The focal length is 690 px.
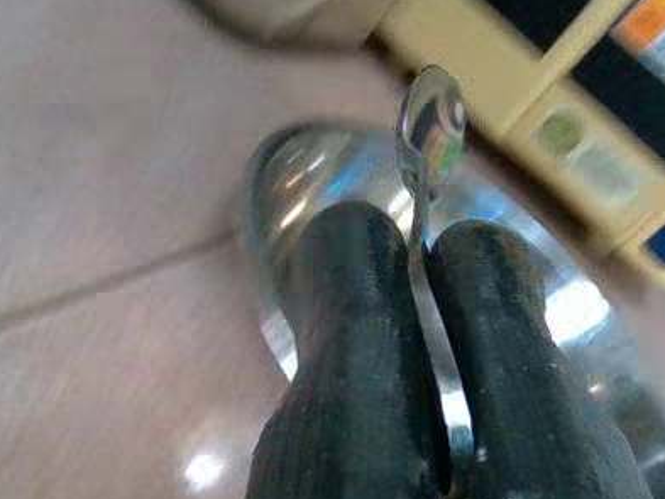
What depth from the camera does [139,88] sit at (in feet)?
0.737

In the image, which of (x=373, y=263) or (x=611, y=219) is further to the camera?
(x=611, y=219)

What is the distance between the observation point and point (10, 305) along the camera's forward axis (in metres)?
0.147

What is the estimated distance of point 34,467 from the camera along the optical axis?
0.421 ft

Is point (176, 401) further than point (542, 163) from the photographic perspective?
No

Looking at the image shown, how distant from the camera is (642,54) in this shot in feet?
0.985

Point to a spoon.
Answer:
[430,144]

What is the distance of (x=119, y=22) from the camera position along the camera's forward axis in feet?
0.804

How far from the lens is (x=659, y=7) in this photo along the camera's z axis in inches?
11.47

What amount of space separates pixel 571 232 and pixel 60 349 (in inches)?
11.22

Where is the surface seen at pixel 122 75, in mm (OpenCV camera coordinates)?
(-68, -57, 224)

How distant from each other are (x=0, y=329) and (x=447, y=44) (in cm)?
26.5

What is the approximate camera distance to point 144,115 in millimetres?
216

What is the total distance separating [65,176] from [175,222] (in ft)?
0.100

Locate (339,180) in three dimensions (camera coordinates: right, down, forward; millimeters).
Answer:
(3, -23, 224)

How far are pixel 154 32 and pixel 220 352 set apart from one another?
0.140m

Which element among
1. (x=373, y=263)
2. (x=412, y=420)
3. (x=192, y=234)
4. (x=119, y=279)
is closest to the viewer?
(x=412, y=420)

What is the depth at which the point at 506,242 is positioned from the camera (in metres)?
0.091
